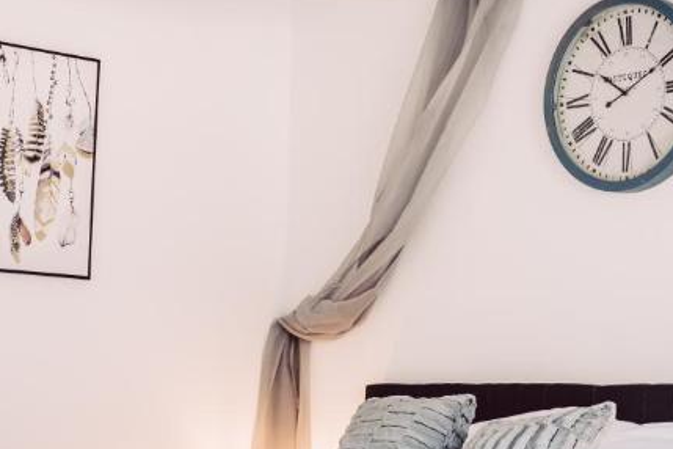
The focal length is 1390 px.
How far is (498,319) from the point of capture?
454 centimetres

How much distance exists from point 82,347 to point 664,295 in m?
1.96

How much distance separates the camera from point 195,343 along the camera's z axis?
16.8 ft

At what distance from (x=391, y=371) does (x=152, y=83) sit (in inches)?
52.8

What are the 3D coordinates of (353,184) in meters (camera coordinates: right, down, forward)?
(0.06, -0.15, 5.14)

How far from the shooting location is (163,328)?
5018 mm

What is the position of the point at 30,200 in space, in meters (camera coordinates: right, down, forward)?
(-1.03, -0.08, 4.63)

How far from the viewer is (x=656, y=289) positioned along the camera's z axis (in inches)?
161

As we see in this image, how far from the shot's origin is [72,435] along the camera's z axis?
15.6ft

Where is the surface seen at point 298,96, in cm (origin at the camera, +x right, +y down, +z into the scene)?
(-15, -50, 540)

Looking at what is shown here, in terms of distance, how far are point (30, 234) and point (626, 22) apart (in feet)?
6.72

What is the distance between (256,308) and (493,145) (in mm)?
1228

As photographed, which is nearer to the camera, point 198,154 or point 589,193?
point 589,193

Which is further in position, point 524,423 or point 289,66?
point 289,66

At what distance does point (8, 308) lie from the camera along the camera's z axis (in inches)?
180

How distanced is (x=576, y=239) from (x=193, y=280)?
4.91 ft

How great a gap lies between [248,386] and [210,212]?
2.19 ft

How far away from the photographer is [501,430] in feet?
12.2

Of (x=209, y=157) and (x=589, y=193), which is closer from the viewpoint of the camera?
(x=589, y=193)

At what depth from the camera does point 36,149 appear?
4.64 metres

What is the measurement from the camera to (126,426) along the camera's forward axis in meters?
4.90
